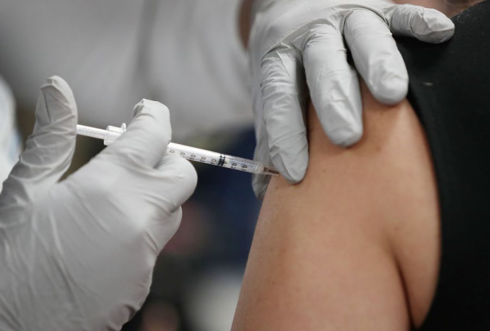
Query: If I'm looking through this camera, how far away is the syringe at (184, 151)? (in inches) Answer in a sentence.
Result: The distance from the camera to the syringe at (184, 151) is 11.2 in.
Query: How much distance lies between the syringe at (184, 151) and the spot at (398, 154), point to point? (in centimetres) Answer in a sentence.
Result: The segment joining the syringe at (184, 151) and the spot at (398, 154) has a length of 11.7 cm.
